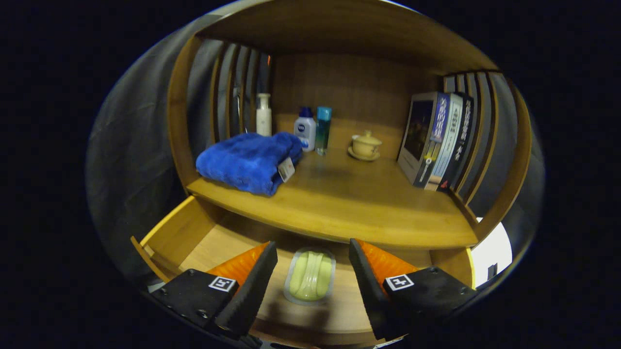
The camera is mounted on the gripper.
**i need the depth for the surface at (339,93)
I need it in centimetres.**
40.0 cm

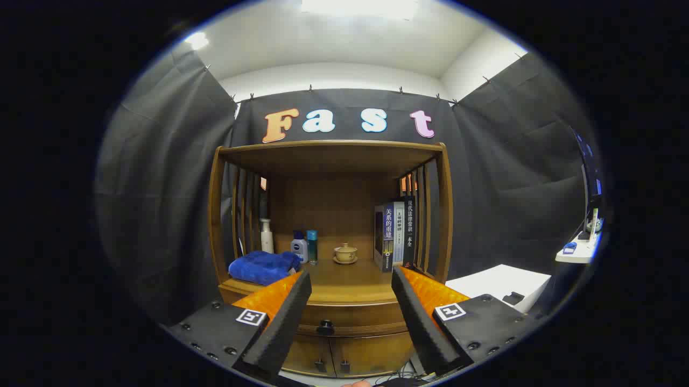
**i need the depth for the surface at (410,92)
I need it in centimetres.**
126.5 cm

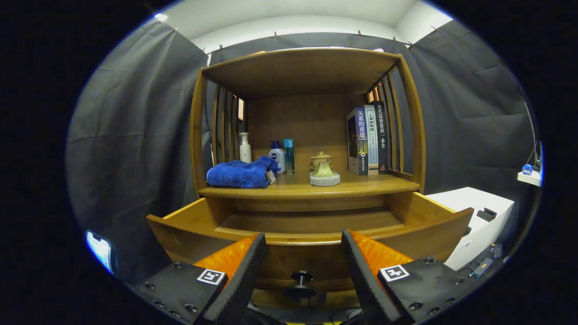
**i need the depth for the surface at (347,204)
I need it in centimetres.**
49.1 cm

